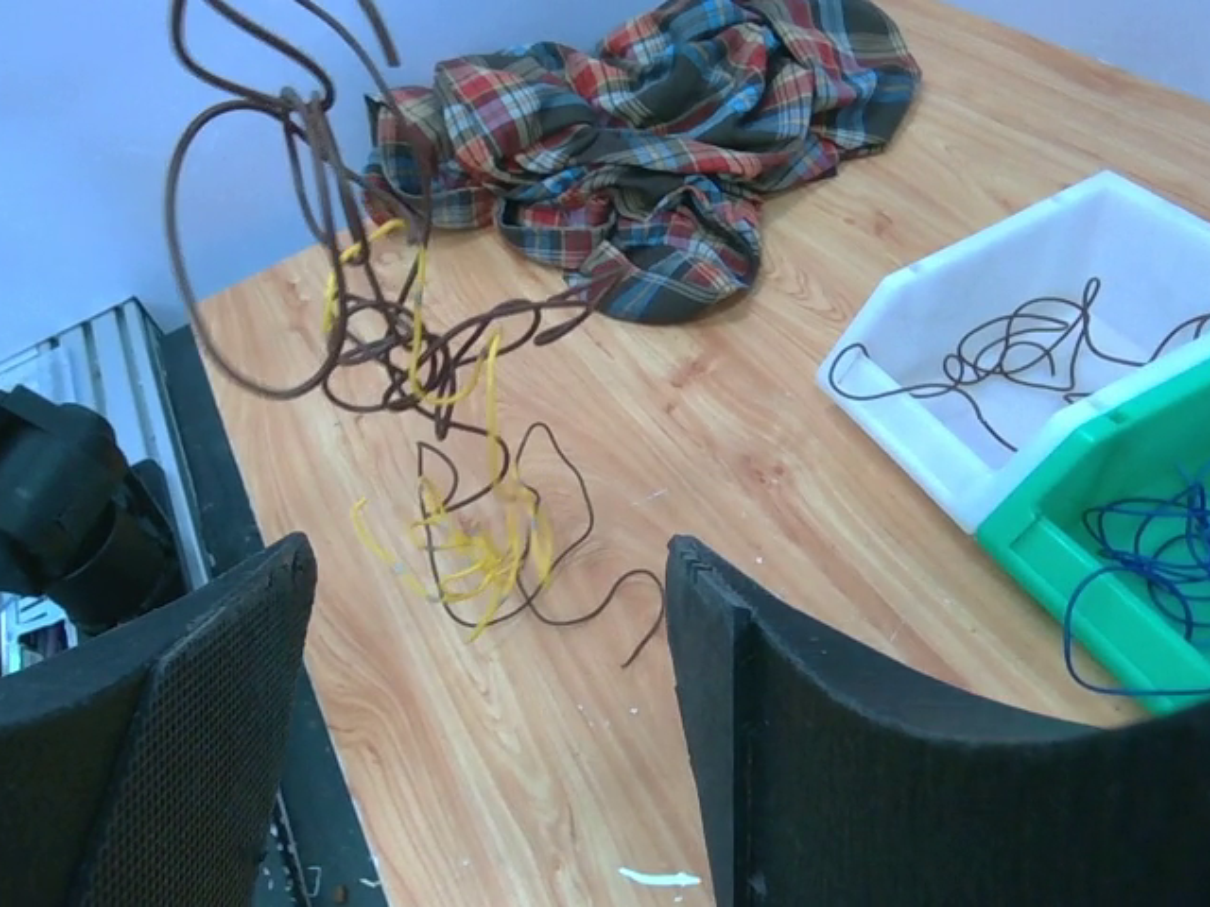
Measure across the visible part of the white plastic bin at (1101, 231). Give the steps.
Actual span ≈ 18.7 cm
Edges: (876, 440), (1205, 222)
Span in the image = √((1205 − 876)² + (440 − 222)²) = 395 px
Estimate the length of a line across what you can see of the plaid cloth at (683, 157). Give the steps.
Actual span ≈ 37.5 cm
Edges: (435, 224), (912, 97)
Span in the image = √((912 − 435)² + (224 − 97)²) = 494 px
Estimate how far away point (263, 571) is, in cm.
12.0
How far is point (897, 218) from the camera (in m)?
0.56
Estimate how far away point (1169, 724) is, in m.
0.04
